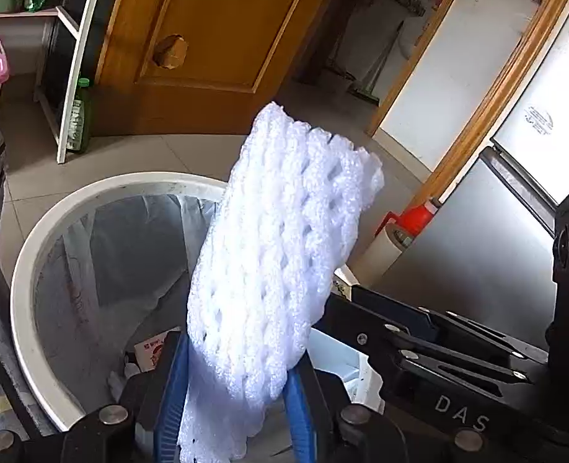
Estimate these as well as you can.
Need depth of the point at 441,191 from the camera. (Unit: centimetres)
114.1 cm
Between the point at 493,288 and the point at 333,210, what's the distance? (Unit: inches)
25.1 in
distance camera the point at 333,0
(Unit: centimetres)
236.3 cm
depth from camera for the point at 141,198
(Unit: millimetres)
278 mm
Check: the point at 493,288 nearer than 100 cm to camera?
yes
